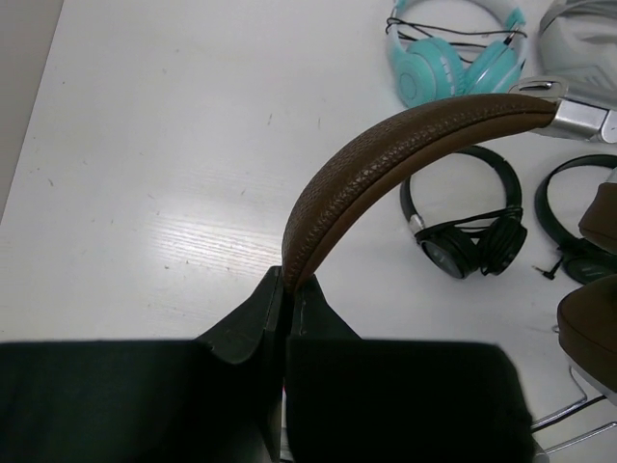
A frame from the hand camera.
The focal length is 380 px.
Say the depth of the spot at [376, 140]. 11.3 cm
how far is it the spot at [612, 373] to the spot at [559, 240] 34.7 cm
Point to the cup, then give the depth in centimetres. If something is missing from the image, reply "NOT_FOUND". NOT_FOUND
